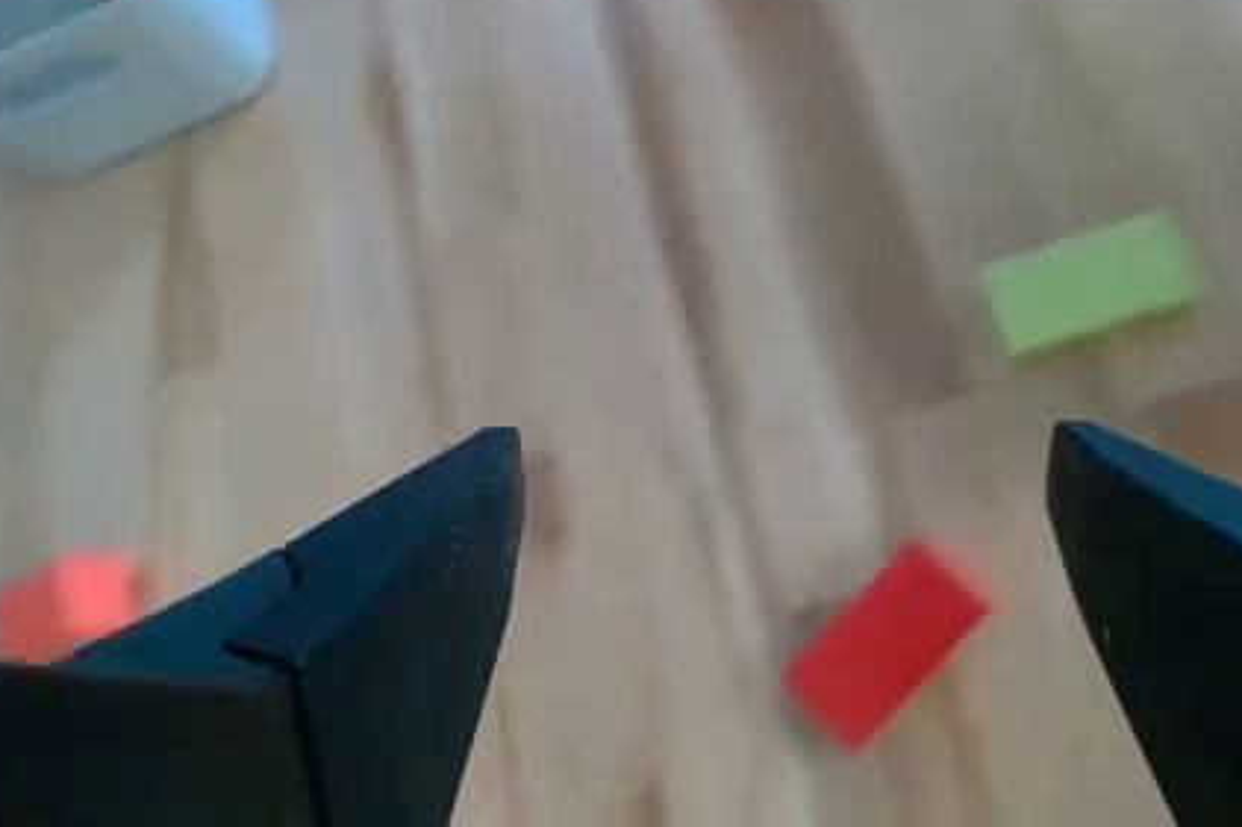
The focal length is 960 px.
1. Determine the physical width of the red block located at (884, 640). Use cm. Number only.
3.0
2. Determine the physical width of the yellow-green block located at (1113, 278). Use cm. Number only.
3.0
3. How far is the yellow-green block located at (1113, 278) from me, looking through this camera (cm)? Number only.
29.8
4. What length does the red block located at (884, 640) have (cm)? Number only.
5.9
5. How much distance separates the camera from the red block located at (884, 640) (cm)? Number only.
28.2
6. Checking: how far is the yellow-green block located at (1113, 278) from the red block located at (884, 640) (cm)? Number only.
13.2
